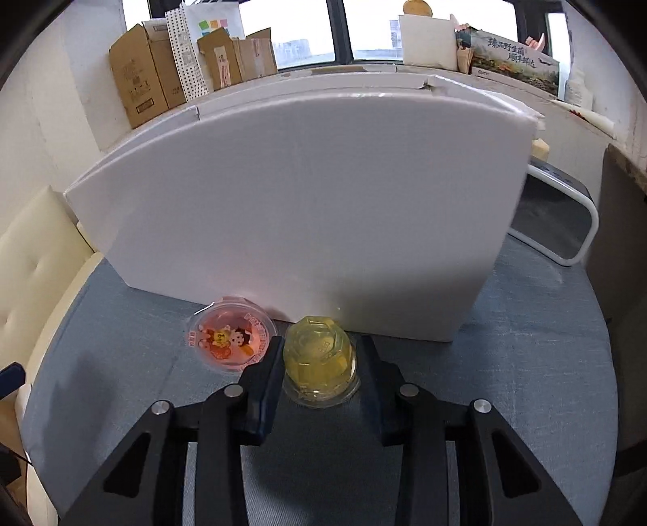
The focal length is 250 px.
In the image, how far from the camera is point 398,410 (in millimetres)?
71

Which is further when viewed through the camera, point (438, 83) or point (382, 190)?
point (438, 83)

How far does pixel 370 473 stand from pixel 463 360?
77mm

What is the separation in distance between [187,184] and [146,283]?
13.5cm

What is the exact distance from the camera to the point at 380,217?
7.5 cm

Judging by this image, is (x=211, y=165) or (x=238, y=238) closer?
(x=211, y=165)

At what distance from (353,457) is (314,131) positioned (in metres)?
0.130

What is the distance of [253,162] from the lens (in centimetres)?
6.9

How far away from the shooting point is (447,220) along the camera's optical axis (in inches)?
2.68

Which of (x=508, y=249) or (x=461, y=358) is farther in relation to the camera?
(x=508, y=249)

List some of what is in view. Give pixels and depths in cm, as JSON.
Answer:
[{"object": "big white box", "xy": [307, 211], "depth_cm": 8.0}, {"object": "yellow jelly cup", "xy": [320, 358], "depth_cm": 10.9}, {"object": "pink jelly cup", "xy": [231, 338], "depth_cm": 12.2}]

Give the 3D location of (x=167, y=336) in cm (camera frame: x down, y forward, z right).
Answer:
(4.1, 15.4, -11.1)

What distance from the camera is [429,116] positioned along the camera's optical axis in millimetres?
46

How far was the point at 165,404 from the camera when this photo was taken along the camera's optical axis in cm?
6.6

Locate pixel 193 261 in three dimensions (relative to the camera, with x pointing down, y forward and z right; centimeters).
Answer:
(-1.0, 12.3, -6.8)

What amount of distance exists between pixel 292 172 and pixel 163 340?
0.505 ft

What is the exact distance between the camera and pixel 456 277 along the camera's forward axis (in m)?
0.085

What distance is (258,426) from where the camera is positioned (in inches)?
2.63
